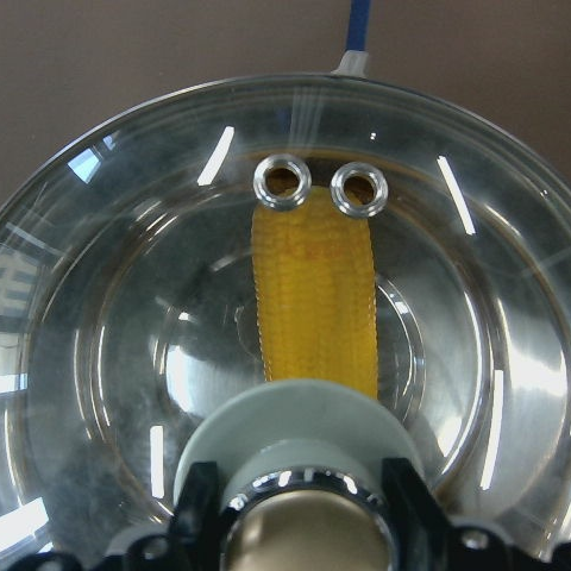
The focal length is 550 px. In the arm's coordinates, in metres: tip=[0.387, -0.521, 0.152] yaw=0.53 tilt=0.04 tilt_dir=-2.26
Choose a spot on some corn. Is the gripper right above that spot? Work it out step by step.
Corn: at (311, 252)
Going straight down, the gripper lands at: (299, 488)
Gap right in the picture ≈ 0.007 m
Gap up in the picture ≈ 0.065 m
Picture right, in the arm's axes = (cos(yaw), sin(yaw)) = (cos(0.53), sin(0.53)) = (0.863, 0.506)
Picture up, in the arm's axes = (-sin(yaw), cos(yaw)) = (-0.506, 0.863)
Move = gap right × picture right + gap up × picture up = 0.007 × (0.863, 0.506) + 0.065 × (-0.506, 0.863) = (-0.027, 0.060) m
New position = tip + move = (0.387, -0.521) + (-0.027, 0.060) = (0.360, -0.461) m
Distance to move = √((-0.027)² + 0.060²) = 0.066 m
Lined up (within 0.02 m)? 0.066 ≥ 0.02, so no
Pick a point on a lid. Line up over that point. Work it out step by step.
Lid: at (96, 330)
Going straight down, the gripper lands at: (299, 488)
Gap right in the picture ≈ -0.084 m
Gap up in the picture ≈ 0.033 m
Picture right, in the arm's axes = (cos(yaw), sin(yaw)) = (cos(0.53), sin(0.53)) = (0.863, 0.506)
Picture up, in the arm's axes = (-sin(yaw), cos(yaw)) = (-0.506, 0.863)
Move = gap right × picture right + gap up × picture up = -0.084 × (0.863, 0.506) + 0.033 × (-0.506, 0.863) = (-0.089, -0.014) m
New position = tip + move = (0.387, -0.521) + (-0.089, -0.014) = (0.298, -0.535) m
Distance to move = √((-0.089)² + (-0.014)²) = 0.090 m
Lined up before the move (within 0.02 m)? 0.090 ≥ 0.02, so no
